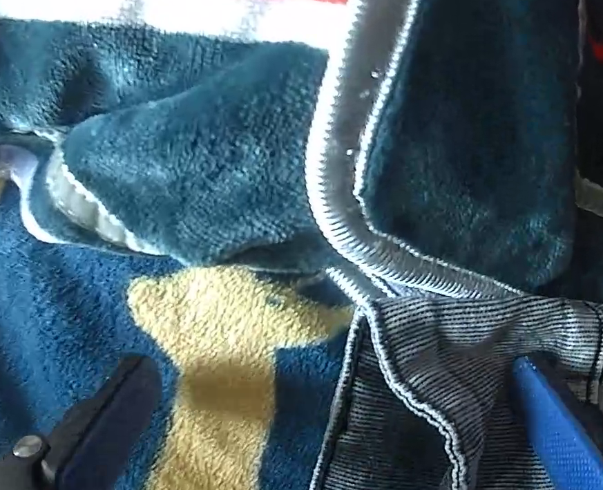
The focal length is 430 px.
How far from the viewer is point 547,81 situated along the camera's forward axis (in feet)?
0.22

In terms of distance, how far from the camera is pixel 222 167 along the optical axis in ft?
0.27

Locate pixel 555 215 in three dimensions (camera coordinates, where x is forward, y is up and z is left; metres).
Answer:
(0.082, 0.006, -0.056)

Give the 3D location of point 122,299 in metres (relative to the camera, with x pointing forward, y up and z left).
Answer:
(0.125, -0.017, 0.057)

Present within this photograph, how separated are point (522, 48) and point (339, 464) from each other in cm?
10.3

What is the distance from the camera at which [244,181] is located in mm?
84

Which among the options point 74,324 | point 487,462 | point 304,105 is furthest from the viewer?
point 74,324

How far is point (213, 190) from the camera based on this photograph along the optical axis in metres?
0.09

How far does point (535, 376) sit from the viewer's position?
8.8 centimetres

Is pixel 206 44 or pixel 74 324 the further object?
pixel 74 324

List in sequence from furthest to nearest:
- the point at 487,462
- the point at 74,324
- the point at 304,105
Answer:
the point at 74,324, the point at 487,462, the point at 304,105

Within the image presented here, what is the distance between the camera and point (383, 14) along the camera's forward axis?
58 millimetres

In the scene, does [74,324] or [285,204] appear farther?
[74,324]

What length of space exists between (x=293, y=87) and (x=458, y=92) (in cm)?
2.8

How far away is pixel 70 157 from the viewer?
0.10 m

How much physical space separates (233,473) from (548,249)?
10.1 cm

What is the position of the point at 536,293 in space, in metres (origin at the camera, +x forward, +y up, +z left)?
(0.098, -0.013, -0.061)

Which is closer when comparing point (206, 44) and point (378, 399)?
point (206, 44)

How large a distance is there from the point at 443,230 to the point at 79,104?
0.09 metres

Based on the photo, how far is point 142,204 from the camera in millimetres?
92

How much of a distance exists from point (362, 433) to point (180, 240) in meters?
0.07

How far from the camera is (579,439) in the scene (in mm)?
66
